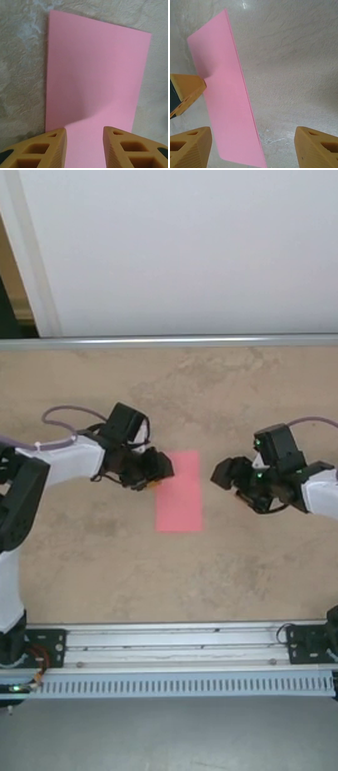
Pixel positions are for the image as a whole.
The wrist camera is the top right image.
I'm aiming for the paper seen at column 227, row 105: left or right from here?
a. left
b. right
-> a
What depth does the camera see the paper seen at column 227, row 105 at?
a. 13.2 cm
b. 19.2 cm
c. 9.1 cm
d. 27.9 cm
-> b
